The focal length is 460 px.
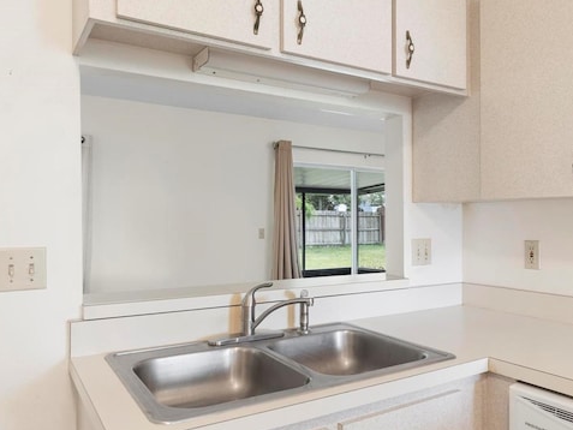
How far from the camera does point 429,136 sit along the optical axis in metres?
1.91

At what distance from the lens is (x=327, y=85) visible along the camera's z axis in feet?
5.41

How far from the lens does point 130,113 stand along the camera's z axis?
4185 millimetres

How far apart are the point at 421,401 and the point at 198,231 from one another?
3.45m

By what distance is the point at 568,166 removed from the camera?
1406mm

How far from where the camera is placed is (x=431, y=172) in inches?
74.7

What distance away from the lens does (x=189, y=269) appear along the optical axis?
438cm

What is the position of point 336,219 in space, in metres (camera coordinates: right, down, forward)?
(0.61, 0.05, 5.51)

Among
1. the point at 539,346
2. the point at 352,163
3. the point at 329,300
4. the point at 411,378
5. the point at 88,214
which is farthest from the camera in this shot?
the point at 352,163

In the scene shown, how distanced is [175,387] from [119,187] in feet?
10.1

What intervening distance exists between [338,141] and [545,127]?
3.77 meters

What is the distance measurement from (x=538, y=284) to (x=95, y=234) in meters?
3.43

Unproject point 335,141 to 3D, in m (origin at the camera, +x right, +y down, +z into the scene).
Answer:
(0.56, -0.83, 5.18)

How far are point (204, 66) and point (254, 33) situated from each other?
21 centimetres

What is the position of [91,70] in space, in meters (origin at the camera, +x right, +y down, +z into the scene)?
(-0.56, -0.42, 1.41)

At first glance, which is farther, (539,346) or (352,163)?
(352,163)

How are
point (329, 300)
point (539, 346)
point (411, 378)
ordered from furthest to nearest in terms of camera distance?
point (329, 300)
point (539, 346)
point (411, 378)

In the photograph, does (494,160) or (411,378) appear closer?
(411,378)

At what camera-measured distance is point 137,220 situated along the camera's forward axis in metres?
4.19

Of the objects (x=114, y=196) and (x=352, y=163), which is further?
(x=352, y=163)

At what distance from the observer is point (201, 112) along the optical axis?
449 cm

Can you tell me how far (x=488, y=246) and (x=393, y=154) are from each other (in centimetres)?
59

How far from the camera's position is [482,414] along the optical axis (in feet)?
4.42
